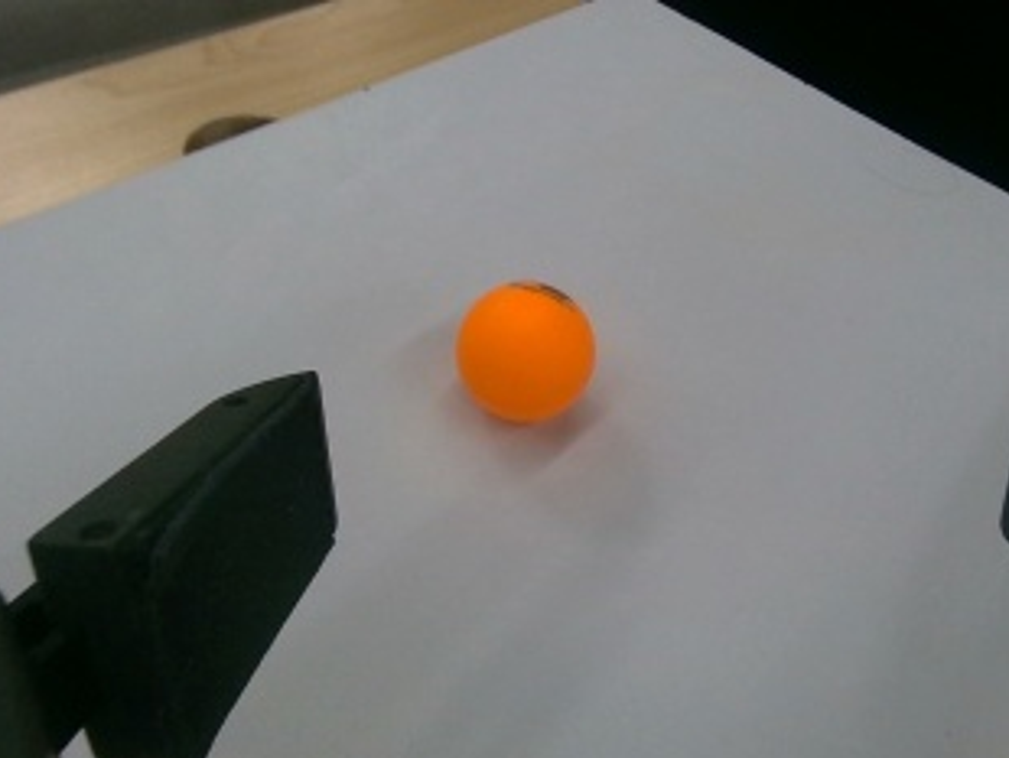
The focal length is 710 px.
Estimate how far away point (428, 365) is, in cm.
22.3
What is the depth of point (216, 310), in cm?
22.1
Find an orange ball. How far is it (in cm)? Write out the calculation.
Position in the image: (528, 346)
Edges: (476, 304), (575, 403)
Size in pixels = sqrt((575 - 476)**2 + (403 - 304)**2) = 140 px
Real size ~ 3.9 cm
Distance = focal length * real size / size in pixels = 710 * 3.9 / 140 = 19.8 cm
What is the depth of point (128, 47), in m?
1.457
